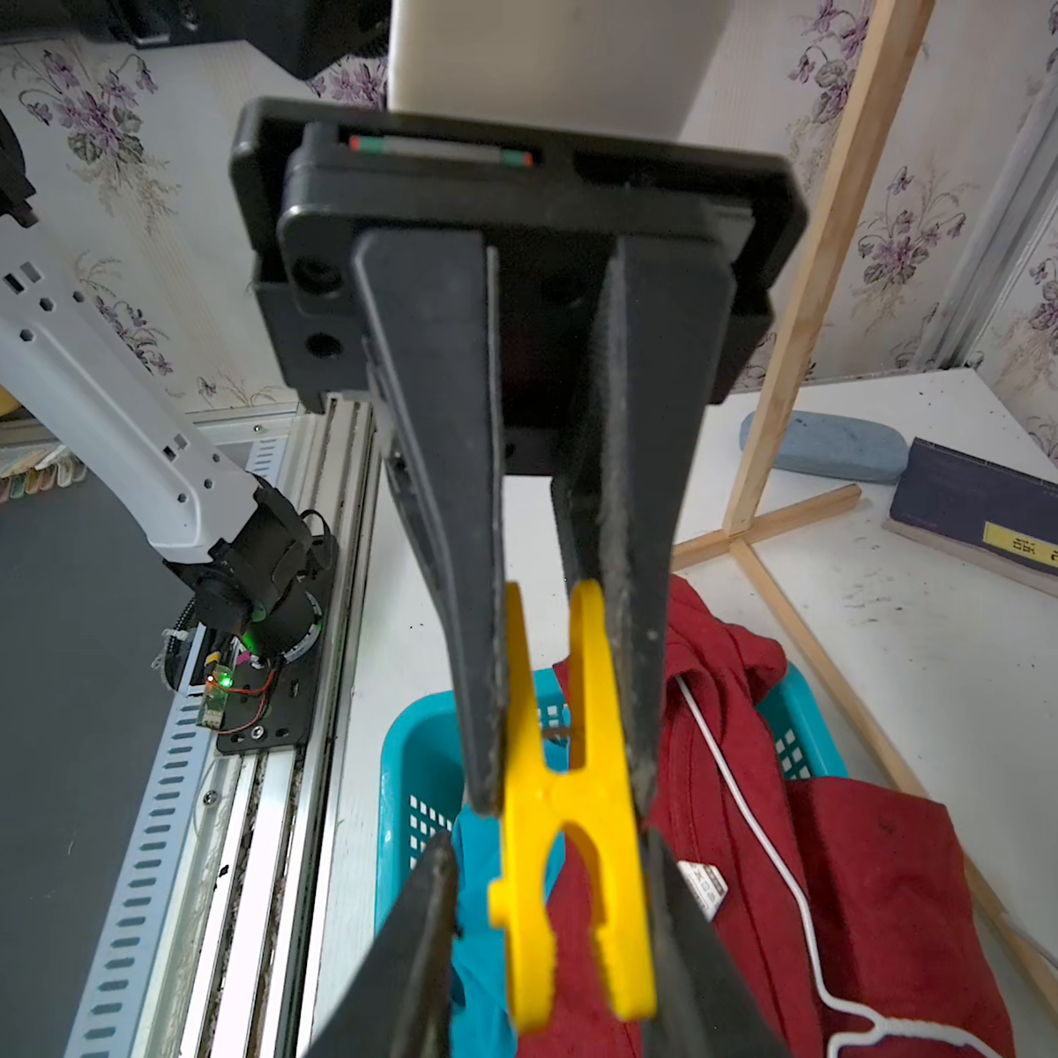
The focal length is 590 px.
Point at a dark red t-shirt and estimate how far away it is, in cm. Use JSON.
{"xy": [858, 870], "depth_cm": 29.6}
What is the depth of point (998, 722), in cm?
45.6
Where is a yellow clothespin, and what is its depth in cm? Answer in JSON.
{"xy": [563, 787], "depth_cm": 8.5}
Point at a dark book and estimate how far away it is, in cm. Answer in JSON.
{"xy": [1012, 523], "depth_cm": 55.2}
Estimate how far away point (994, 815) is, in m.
0.42
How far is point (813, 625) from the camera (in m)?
0.51
